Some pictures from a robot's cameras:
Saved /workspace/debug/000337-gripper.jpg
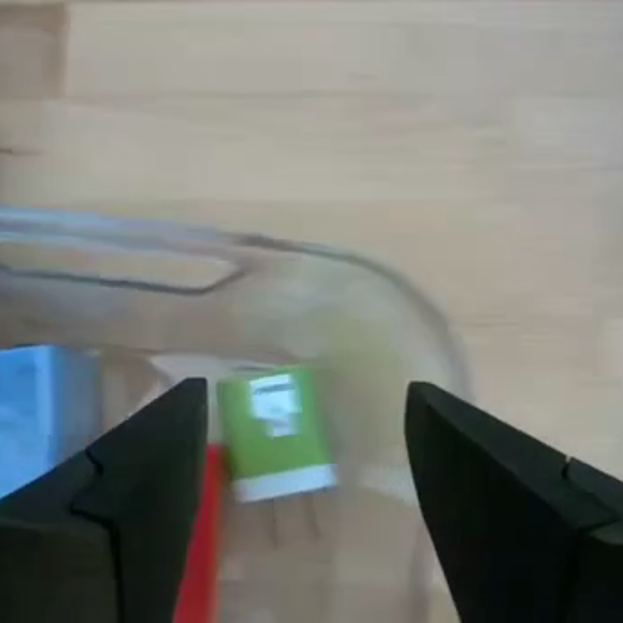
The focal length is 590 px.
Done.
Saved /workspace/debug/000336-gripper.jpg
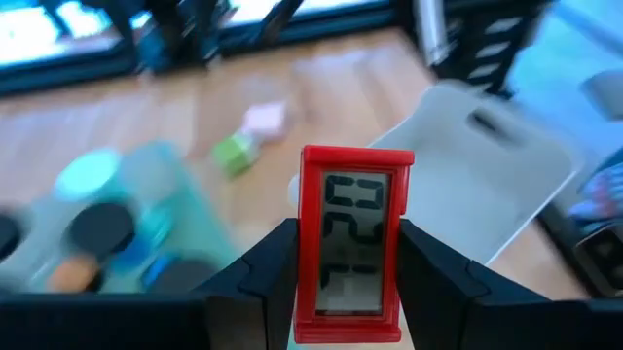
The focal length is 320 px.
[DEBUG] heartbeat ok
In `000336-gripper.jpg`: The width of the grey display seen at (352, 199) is 2.0 cm.
